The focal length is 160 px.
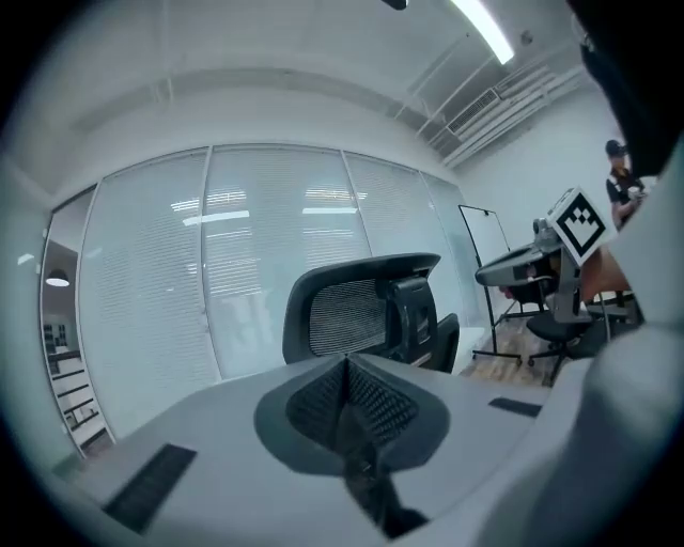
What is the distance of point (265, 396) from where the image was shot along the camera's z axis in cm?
5.5
